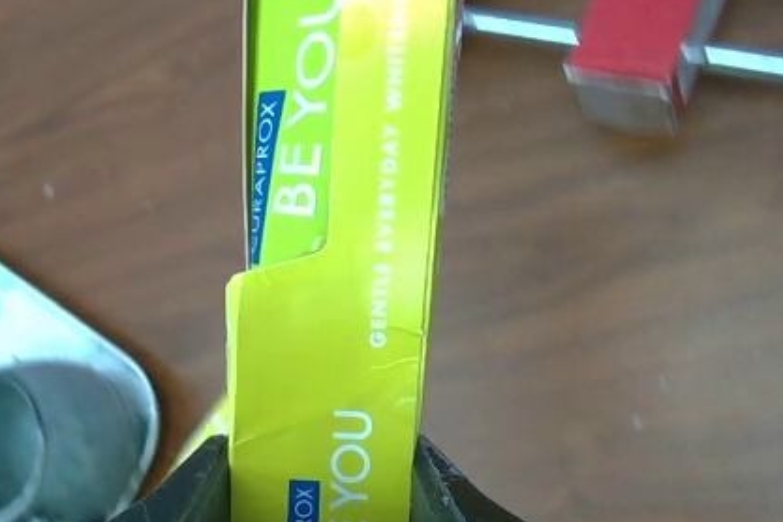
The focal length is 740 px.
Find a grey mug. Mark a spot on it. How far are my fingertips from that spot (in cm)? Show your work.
Where the fingertips would meet: pixel (319, 450), depth ≈ 14.9 cm
Grey mug: pixel (0, 429), depth ≈ 40.6 cm
Forward = object depth - fingertip depth = 40.6 - 14.9 = 25.7 cm
Right of the fingertips ≈ -17.9 cm
Down from the fingertips ≈ 2.0 cm
Straight-line distance = √(forward² + right² + down²) = √(25.7² + (-17.9)² + 2.0²) = 31.4 cm
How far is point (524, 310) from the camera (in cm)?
35.8
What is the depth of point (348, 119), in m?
0.119
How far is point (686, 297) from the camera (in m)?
0.328
